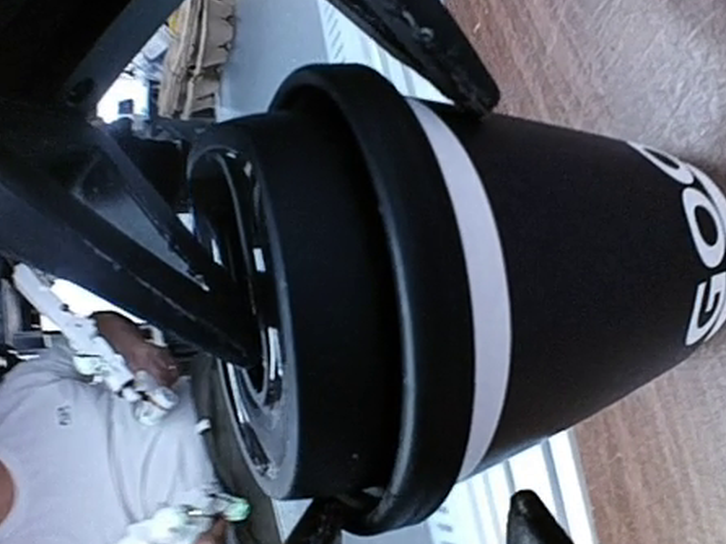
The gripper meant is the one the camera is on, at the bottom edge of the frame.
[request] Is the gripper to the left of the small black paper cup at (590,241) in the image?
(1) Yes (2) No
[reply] (1)
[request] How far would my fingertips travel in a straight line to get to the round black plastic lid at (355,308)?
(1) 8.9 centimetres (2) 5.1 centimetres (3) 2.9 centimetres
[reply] (2)
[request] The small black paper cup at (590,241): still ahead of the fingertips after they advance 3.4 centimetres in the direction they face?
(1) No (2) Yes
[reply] (1)
